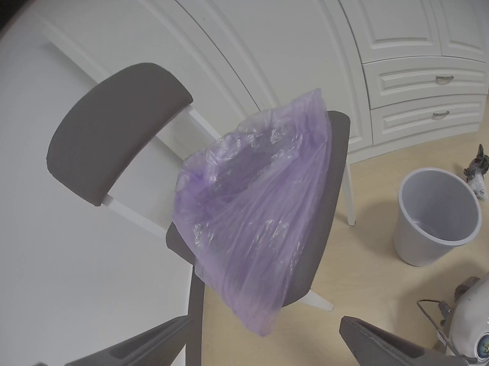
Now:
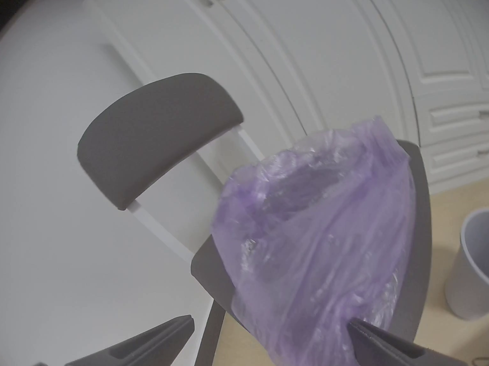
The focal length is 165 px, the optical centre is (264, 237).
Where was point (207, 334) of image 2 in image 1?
[193, 299]
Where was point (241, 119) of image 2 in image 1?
[191, 100]
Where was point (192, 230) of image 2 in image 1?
[161, 208]
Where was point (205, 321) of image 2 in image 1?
[189, 287]
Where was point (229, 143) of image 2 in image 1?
[183, 122]
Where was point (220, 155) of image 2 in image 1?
[177, 134]
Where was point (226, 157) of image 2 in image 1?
[183, 134]
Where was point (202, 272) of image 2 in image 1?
[175, 243]
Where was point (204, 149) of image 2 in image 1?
[160, 129]
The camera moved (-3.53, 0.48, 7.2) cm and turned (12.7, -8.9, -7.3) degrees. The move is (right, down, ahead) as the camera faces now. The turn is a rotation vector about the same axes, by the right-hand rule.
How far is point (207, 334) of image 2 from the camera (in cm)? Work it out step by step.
Match in image 1: (193, 299)
Lens distortion: too large to triangulate
Depth ≈ 63.5 cm
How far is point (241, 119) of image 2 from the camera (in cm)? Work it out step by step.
Match in image 1: (191, 100)
Lens distortion: too large to triangulate
Depth ≈ 39.4 cm
